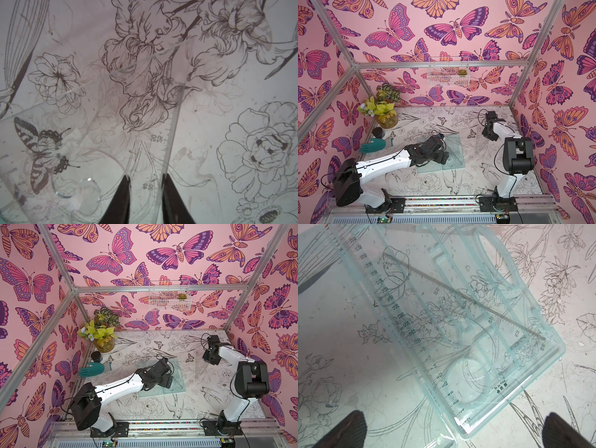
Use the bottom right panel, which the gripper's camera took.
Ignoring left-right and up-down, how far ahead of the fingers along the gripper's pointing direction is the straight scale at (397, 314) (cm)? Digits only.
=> 12.3
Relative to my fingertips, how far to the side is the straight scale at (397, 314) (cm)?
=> left by 6.3
